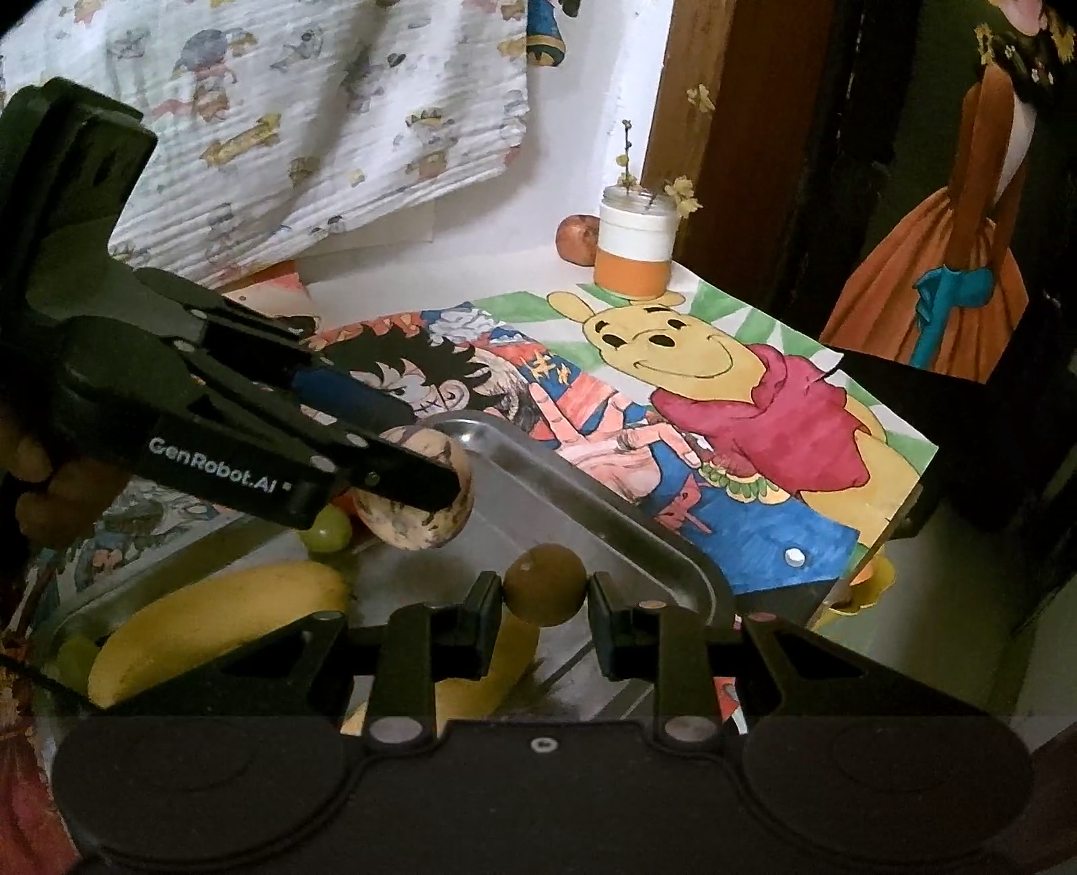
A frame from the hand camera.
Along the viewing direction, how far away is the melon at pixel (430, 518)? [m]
0.19
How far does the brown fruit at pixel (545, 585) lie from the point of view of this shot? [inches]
6
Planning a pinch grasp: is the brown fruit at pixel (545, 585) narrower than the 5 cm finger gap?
yes
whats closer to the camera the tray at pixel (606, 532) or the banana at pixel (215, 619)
banana
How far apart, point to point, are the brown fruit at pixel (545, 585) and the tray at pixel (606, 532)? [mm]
121
